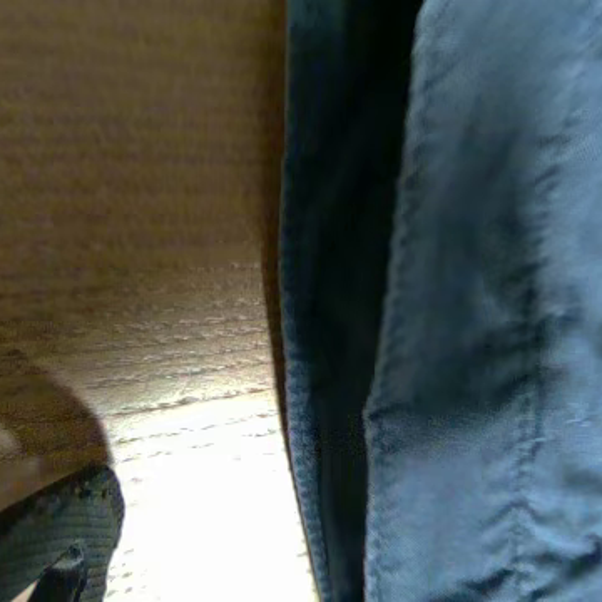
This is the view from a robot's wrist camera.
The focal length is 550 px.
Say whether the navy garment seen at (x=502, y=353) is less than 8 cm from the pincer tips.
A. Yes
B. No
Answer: A. Yes
